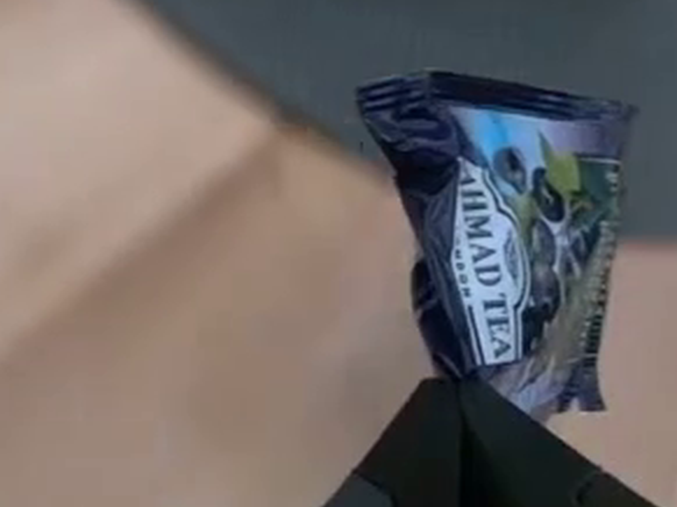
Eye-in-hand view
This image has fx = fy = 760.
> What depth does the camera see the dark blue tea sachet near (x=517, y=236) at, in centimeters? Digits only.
11.5
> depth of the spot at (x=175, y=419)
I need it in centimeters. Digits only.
15.2
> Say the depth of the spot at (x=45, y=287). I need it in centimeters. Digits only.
15.7
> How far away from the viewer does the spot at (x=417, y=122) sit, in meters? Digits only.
0.117
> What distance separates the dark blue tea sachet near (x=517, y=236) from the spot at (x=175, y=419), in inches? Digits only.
3.1
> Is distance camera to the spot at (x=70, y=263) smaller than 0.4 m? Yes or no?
Yes
